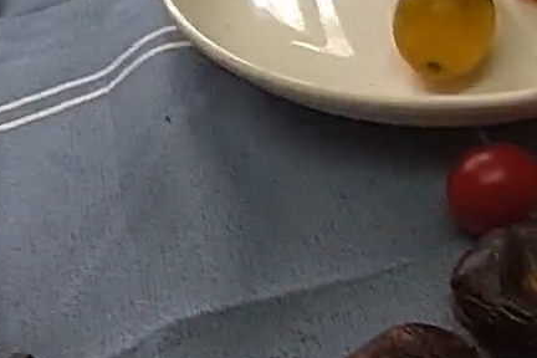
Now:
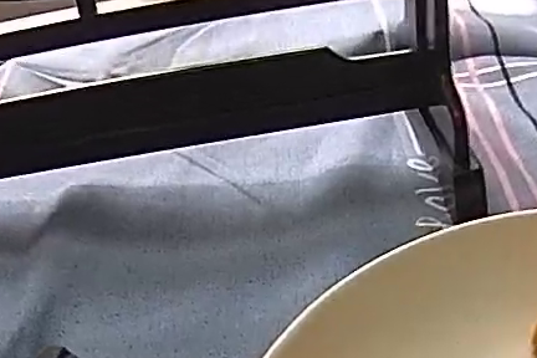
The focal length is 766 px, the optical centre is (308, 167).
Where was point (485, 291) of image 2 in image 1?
out of view
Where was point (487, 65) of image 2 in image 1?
out of view
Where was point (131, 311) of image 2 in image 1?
out of view
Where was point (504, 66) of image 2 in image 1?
out of view
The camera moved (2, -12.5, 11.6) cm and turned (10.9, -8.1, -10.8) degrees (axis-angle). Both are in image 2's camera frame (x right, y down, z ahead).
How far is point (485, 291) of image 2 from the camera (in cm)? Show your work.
Same point in image 1: out of view, so can't triangulate
Depth by eye ≈ 29.7 cm
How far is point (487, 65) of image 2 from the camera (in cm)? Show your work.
Same point in image 1: out of view, so can't triangulate
Depth by eye ≈ 49.3 cm
